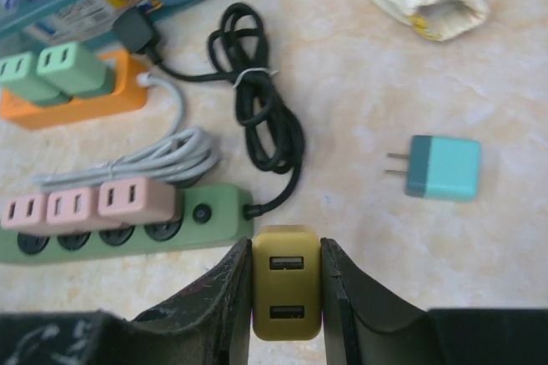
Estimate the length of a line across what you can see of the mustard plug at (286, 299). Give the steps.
Real size ≈ 4.1 cm
Endpoints: (286, 226), (287, 340)
Size in the image = sqrt((287 - 286)^2 + (340 - 226)^2) = 114 px
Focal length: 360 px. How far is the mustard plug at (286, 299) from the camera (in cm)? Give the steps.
Distance from the camera = focal length * real size / size in the image = 360 * 4.1 / 114 = 12.9 cm
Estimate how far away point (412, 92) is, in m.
0.290
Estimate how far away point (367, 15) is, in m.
0.317
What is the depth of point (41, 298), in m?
0.338
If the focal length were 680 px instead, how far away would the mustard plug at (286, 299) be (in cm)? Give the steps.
Distance from the camera = focal length * real size / size in the image = 680 * 4.1 / 114 = 24.5 cm
